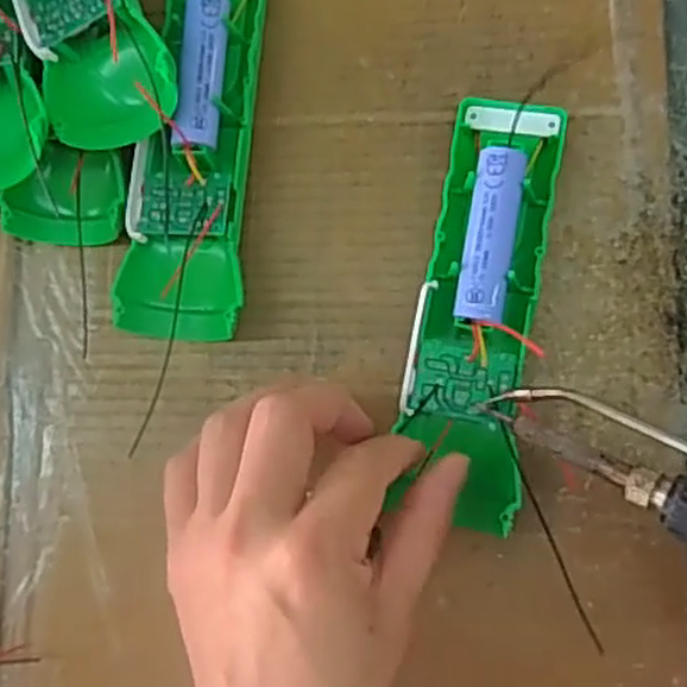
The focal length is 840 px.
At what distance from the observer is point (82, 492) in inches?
13.79

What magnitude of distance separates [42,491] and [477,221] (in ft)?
0.677

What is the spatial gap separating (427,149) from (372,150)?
0.075 ft

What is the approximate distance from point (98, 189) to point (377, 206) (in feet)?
0.380

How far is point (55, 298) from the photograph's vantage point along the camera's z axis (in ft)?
1.178

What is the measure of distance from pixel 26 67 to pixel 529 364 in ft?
0.726

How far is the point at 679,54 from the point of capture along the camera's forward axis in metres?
0.325

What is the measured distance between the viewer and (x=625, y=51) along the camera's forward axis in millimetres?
324

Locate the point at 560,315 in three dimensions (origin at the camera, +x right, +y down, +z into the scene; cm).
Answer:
(8.5, -1.2, 32.5)

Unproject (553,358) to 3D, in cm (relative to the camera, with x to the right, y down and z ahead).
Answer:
(8.2, 0.4, 32.5)

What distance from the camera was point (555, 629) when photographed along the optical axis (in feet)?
1.041

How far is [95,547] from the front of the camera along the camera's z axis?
0.347m

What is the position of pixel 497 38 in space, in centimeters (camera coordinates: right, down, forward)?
(6.4, -12.7, 33.7)

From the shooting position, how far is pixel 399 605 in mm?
271

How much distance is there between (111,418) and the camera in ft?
1.152

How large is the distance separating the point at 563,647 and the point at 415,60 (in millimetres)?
237

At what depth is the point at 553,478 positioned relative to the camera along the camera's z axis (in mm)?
320
